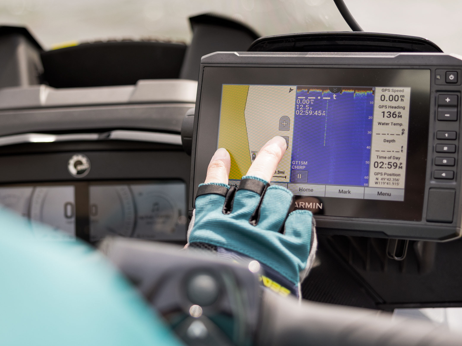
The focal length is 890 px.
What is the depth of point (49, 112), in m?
1.088
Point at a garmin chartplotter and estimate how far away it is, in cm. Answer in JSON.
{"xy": [347, 134], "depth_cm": 85.3}
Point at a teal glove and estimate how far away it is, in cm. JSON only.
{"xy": [256, 229], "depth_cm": 74.6}
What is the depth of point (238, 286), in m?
0.510
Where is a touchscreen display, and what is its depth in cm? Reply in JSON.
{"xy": [322, 135], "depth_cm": 85.8}
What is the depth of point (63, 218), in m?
1.106
